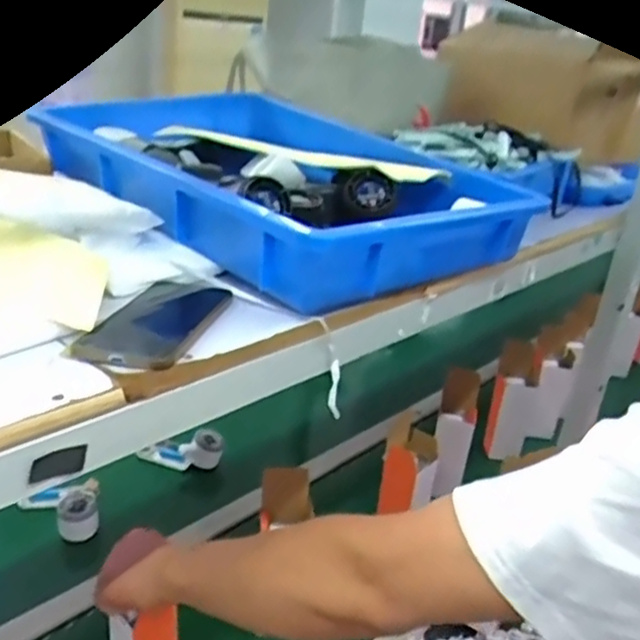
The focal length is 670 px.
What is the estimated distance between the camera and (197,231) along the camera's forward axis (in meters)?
0.66

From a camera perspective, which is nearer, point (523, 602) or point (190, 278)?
point (523, 602)

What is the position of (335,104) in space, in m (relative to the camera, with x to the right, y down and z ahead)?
(0.032, -0.427, 1.322)

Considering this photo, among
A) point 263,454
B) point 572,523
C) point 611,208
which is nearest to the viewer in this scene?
point 572,523

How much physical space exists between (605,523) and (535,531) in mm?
42

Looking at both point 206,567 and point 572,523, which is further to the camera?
point 206,567

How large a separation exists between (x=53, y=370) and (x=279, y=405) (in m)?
1.38

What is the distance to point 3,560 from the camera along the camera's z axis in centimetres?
102.2

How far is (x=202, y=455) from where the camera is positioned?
1.26 m

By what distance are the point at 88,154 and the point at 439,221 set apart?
1.373 ft

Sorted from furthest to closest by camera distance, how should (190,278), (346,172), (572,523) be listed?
(346,172) > (190,278) > (572,523)

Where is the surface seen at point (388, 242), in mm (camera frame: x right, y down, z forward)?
(61, -69, 596)

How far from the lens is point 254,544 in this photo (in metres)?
0.54

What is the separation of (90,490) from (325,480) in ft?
1.31

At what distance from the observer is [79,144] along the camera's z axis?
31.01 inches

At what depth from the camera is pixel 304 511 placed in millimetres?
890

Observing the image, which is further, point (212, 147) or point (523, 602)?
point (212, 147)

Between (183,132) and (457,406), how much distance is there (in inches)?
27.27

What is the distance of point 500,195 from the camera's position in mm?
805

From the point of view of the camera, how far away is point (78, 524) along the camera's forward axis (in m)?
1.07

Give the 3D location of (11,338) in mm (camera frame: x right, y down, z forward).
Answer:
(-227, 14, 491)

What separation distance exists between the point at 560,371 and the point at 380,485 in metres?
0.54

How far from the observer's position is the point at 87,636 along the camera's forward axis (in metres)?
0.89
